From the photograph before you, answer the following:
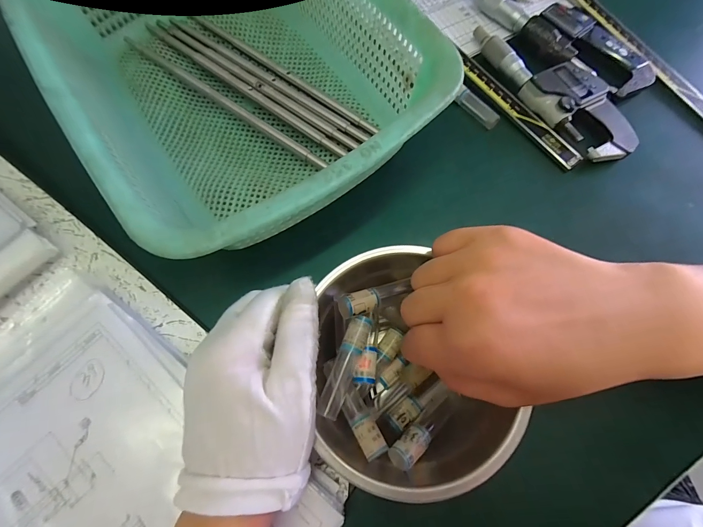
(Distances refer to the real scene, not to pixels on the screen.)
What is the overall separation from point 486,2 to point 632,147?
179mm

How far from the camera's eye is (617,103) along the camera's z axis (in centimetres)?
27.4

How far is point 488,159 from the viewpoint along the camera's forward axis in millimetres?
274

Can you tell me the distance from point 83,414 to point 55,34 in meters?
0.264

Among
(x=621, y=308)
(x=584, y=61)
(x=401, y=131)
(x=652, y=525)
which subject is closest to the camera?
(x=621, y=308)

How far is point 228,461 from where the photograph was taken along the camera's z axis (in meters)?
0.149

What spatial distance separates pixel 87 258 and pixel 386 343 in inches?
8.96

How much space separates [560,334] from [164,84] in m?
0.343

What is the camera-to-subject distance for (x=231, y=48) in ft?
0.936

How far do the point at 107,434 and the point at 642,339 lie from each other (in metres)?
0.281

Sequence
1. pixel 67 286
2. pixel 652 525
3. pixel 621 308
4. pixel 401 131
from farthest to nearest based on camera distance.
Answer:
pixel 652 525 > pixel 67 286 > pixel 401 131 > pixel 621 308

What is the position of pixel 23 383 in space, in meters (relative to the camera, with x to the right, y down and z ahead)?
(-0.199, 0.073, 0.200)

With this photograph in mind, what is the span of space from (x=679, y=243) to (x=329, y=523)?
0.308m

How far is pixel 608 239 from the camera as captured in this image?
0.257m

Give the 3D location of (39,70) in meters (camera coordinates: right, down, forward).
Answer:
(-0.188, -0.116, 0.198)

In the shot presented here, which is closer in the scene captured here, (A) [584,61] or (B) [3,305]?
(B) [3,305]

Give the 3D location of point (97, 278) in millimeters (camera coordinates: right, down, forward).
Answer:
(-185, 11, 239)

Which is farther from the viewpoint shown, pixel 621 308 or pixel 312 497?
pixel 312 497

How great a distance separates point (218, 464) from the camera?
150 mm

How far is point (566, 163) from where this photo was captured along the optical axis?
263 millimetres

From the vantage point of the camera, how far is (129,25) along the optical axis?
0.959ft

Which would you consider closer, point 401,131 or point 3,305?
point 401,131

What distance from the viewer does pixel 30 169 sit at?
0.255m
